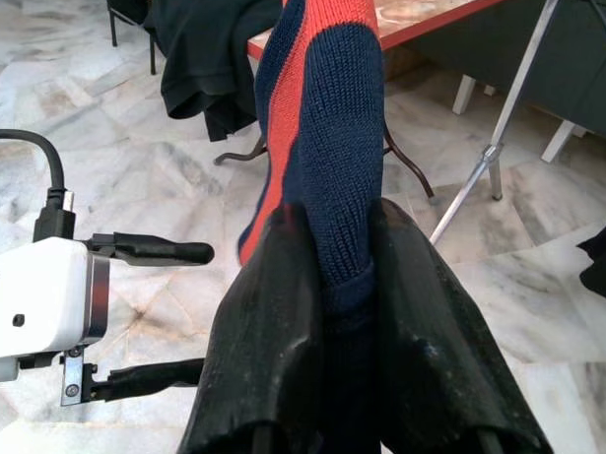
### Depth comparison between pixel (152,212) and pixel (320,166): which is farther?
Pixel (152,212) is the farther one.

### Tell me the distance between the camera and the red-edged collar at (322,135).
I'd say 3.2 in.

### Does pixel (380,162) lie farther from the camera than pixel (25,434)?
No

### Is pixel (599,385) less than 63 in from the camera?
Yes

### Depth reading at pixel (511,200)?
That's 50.2 in.

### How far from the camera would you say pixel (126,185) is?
About 51.4 in from the camera.

